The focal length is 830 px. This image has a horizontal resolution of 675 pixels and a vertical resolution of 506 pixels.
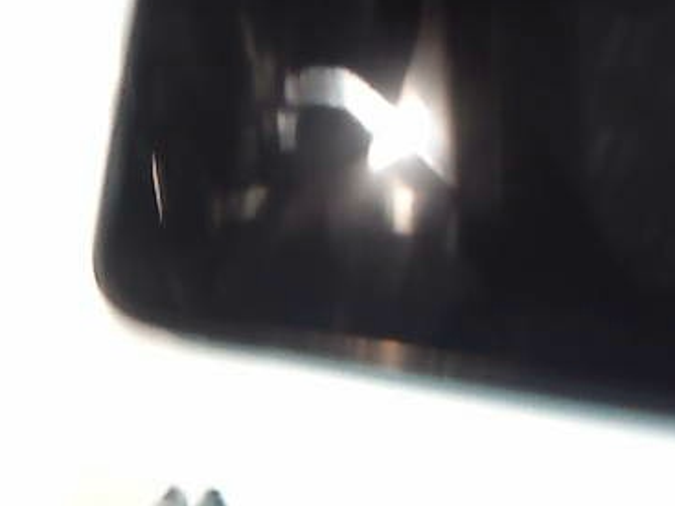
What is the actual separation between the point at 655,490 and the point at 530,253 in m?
0.030

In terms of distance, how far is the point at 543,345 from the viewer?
10.7cm

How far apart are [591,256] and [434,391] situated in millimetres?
26

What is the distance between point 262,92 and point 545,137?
0.040 metres

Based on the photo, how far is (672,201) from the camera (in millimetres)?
105

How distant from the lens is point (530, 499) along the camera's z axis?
106mm

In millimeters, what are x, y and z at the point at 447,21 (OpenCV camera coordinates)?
(15, -32, 114)

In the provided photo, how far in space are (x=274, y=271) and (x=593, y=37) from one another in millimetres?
52

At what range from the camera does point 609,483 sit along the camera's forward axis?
0.105 metres

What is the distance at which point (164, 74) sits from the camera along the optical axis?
124 millimetres

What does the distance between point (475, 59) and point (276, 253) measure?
0.038 meters

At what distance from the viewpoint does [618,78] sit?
0.353 feet

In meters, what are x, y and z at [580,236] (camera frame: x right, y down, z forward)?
(0.030, -0.002, 0.107)

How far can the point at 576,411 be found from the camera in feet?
0.347

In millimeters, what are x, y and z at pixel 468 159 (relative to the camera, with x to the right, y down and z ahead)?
(17, -12, 111)

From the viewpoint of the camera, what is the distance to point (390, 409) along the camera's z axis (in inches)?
4.37

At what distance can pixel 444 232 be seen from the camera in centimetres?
11.1
